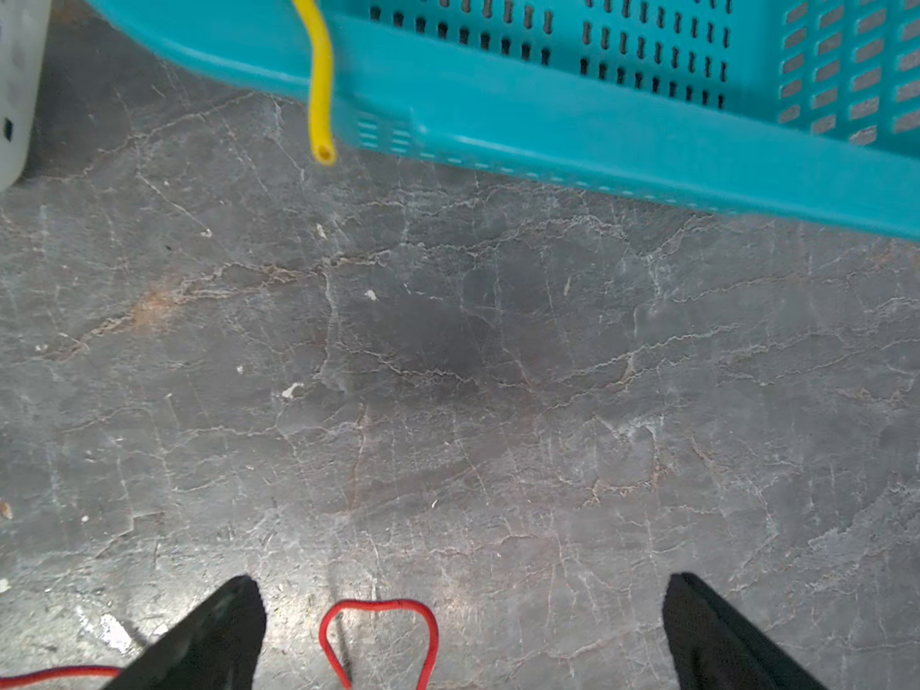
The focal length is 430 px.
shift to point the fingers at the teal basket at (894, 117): 16 centimetres to the right and 10 centimetres up
